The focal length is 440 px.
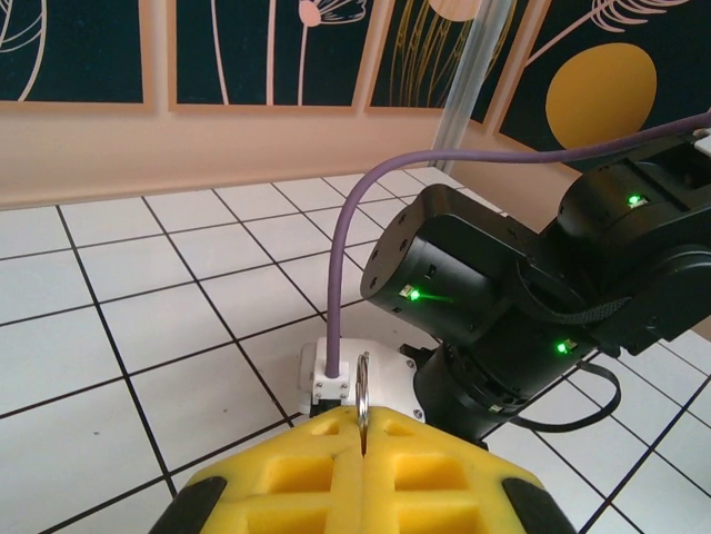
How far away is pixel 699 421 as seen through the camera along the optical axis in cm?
48.0

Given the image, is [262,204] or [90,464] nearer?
[90,464]

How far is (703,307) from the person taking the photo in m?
0.184

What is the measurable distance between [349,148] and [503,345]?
0.672 meters

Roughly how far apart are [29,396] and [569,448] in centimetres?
46.4

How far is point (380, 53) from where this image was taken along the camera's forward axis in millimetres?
758

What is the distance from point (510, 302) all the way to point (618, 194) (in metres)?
0.069

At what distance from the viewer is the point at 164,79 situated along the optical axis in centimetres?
57.6

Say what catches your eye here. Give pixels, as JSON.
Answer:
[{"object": "keyring", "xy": [361, 389]}]

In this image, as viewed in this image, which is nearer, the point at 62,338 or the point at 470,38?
the point at 62,338

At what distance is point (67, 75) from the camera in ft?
1.676

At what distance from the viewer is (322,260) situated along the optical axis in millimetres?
571

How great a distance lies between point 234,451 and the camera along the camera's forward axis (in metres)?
0.338

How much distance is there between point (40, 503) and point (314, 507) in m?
0.319

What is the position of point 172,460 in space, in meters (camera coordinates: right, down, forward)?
(-0.133, 0.140, 0.322)

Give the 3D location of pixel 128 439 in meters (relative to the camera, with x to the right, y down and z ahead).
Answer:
(-0.168, 0.127, 0.326)

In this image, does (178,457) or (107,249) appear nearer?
(178,457)

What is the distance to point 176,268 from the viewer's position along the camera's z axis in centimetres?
49.5
